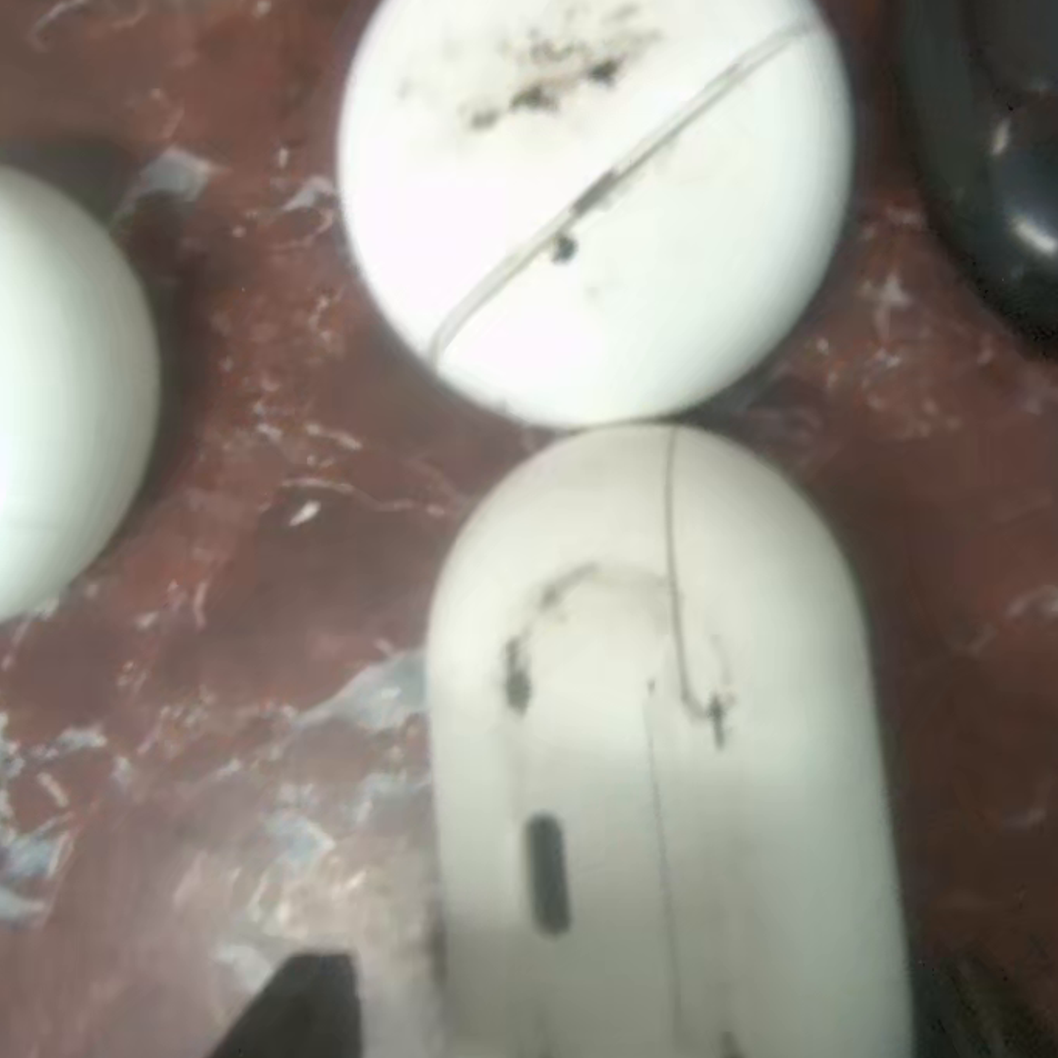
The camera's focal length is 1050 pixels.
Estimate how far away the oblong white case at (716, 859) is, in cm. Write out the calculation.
Actual size ≈ 3.9 cm
Edges: (437, 883), (895, 845)
Size in the image = √((895 - 437)² + (883 - 845)²) = 460 px
Depth = focal length · actual size / size in the image = 1050 · 3.9 / 460 = 8.9 cm
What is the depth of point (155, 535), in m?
0.123
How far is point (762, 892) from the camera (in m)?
0.082
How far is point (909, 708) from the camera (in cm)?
10.2
